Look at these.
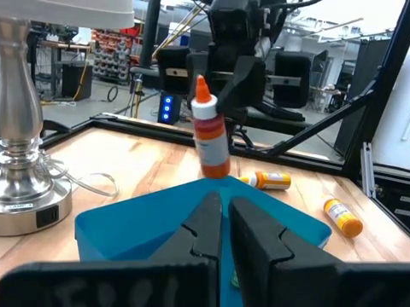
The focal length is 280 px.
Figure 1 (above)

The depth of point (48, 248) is thirty-six centimetres.
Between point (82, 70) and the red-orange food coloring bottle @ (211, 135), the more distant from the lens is point (82, 70).
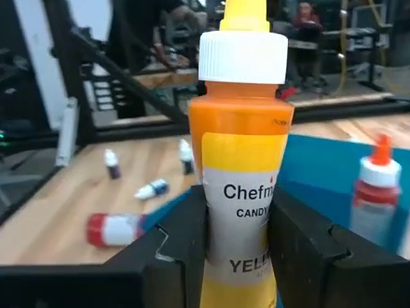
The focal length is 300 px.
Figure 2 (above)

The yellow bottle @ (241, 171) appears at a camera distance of nine centimetres.
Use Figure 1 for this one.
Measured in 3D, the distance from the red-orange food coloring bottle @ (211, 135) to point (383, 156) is three hundred seventy-two centimetres.
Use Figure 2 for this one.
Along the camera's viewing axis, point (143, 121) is seventy-three centimetres out.
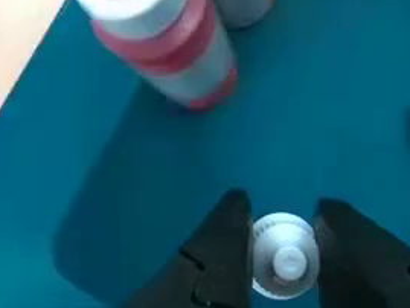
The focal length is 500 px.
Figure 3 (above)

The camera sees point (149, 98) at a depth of twenty-two centimetres.
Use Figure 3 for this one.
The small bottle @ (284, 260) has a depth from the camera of nine centimetres.
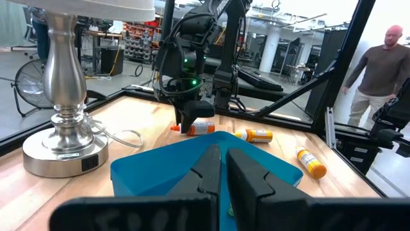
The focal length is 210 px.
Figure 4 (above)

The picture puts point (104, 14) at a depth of twenty-six centimetres.
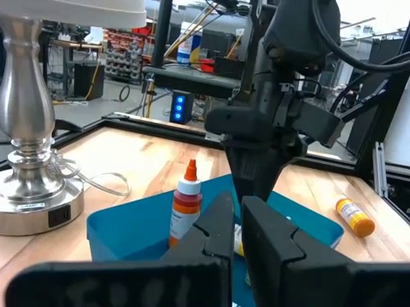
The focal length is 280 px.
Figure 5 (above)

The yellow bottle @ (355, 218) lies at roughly fifty-two centimetres from the camera.
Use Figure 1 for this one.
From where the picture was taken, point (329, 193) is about seventy-one centimetres away.
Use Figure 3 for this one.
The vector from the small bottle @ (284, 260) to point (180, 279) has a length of three centimetres.
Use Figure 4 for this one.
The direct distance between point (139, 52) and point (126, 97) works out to four hundred eighteen centimetres.
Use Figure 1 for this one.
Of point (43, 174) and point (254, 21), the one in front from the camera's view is point (254, 21).
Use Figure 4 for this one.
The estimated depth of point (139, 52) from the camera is four hundred sixty centimetres.
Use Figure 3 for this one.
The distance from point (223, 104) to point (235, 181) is three centimetres.
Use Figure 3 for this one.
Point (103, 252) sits twenty-two centimetres from the camera.
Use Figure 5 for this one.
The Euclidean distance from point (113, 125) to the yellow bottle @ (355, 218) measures seventy-five centimetres.
